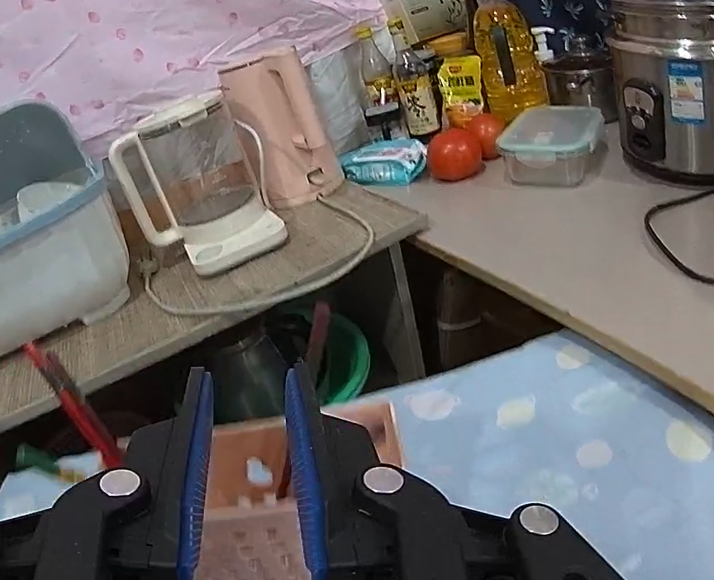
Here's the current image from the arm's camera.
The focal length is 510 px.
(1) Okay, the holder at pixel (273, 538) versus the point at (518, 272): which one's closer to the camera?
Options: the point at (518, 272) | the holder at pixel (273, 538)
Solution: the holder at pixel (273, 538)
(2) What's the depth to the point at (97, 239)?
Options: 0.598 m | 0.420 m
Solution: 0.598 m
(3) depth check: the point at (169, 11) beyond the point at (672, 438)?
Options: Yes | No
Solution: Yes
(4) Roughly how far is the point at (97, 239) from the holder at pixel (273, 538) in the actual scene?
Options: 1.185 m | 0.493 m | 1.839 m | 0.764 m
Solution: 0.493 m
